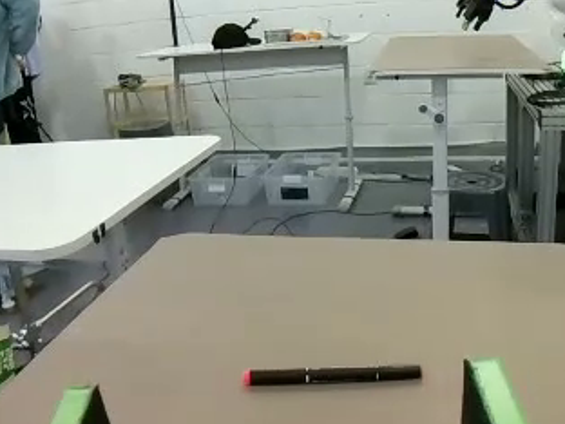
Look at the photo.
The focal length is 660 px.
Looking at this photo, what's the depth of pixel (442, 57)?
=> Maybe 7.7 feet.
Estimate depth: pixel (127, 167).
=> Depth: 3.7 feet.
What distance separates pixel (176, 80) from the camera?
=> Estimated at 12.8 feet.
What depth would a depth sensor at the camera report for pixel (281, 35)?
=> The camera is 11.5 feet from pixel (281, 35).
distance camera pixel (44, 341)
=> Somewhere near 7.6 feet.
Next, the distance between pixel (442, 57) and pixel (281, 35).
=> ~4.4 feet
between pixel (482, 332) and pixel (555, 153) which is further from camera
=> Pixel (555, 153) is farther.
